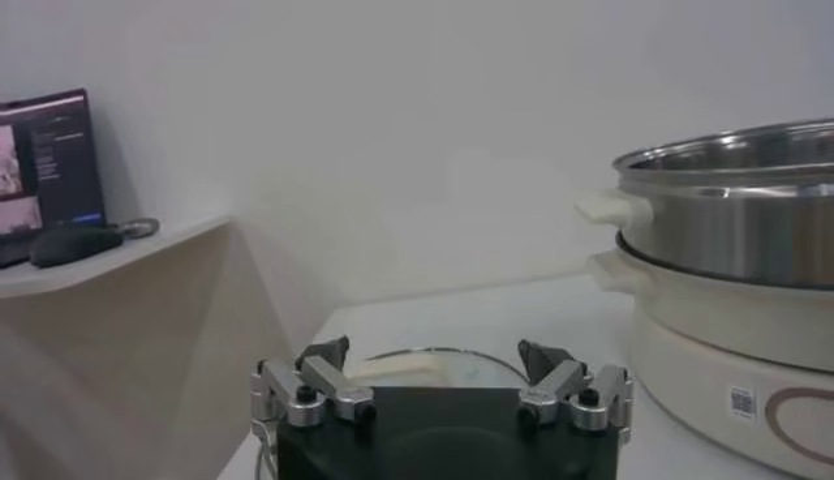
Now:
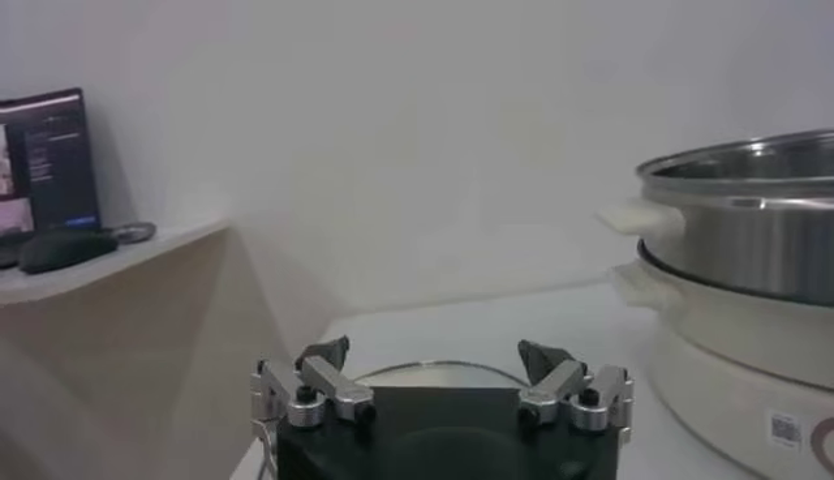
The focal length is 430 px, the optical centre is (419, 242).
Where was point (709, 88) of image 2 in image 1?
[694, 81]
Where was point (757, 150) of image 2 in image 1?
[730, 143]
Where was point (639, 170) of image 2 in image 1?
[616, 163]
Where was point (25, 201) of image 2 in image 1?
[33, 199]
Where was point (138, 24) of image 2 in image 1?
[139, 26]
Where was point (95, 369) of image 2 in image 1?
[103, 362]
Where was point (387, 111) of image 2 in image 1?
[382, 108]
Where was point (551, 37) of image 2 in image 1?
[540, 33]
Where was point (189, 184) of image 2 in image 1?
[191, 181]
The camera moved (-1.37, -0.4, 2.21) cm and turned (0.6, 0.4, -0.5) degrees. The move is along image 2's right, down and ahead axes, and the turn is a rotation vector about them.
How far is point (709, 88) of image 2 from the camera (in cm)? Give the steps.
Same point in image 1: (694, 81)
Lens distortion: small
With the camera's turn undone = (694, 81) rotated by (-0.6, -0.4, 0.5) degrees = (690, 89)
Disparity in x = 690 − 709 = -19 px
Pixels from centre = 690 − 419 = 271 px
Depth = (focal length × move right − pixels from centre × move ahead) ÷ disparity = (430 × (-1.37) − 271 × 2.21) ÷ (-19) = (-589.1 − 598.91) ÷ (-19) = -1188.01 ÷ (-19) = 62.5 cm
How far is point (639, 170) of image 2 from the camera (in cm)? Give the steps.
Same point in image 1: (616, 163)
Lens distortion: small
With the camera's turn undone = (616, 163) rotated by (-0.6, -0.4, 0.5) degrees = (613, 170)
Disparity in x = 613 − 639 = -26 px
Pixels from centre = 613 − 419 = 194 px
Depth = (focal length × move right − pixels from centre × move ahead) ÷ disparity = (430 × (-1.37) − 194 × 2.21) ÷ (-26) = (-589.1 − 428.74) ÷ (-26) = -1017.84 ÷ (-26) = 39.1 cm
